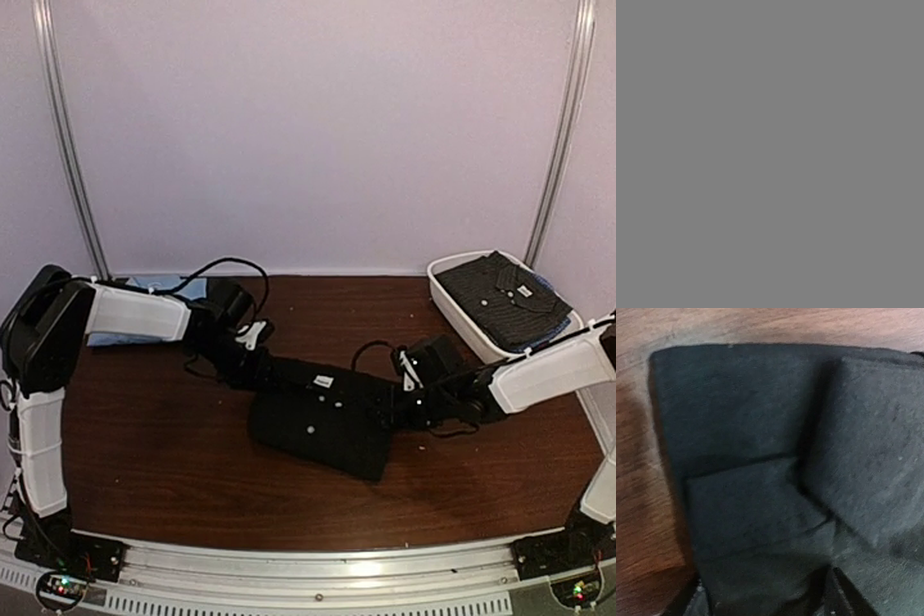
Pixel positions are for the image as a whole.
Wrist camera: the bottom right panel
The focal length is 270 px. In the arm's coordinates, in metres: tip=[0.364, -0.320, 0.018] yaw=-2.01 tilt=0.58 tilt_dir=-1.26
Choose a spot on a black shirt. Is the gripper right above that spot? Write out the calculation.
Black shirt: at (825, 449)
Spot straight below the gripper: (766, 577)
Error right in the image ~ 0.022 m
Error up in the image ~ 0.049 m
Image right, in the arm's axes = (cos(yaw), sin(yaw)) = (cos(-2.01), sin(-2.01)) = (-0.425, -0.905)
Image up, in the arm's axes = (-sin(yaw), cos(yaw)) = (0.905, -0.425)
Move = error right * image right + error up * image up = 0.022 * (-0.425, -0.905) + 0.049 * (0.905, -0.425) = (0.035, -0.041) m
New position = tip + move = (0.364, -0.320) + (0.035, -0.041) = (0.399, -0.361) m
Length of the move = sqrt(0.035**2 + (-0.041)**2) = 0.054 m
Lined up (within 0.02 m)? 0.054 >= 0.02, so no
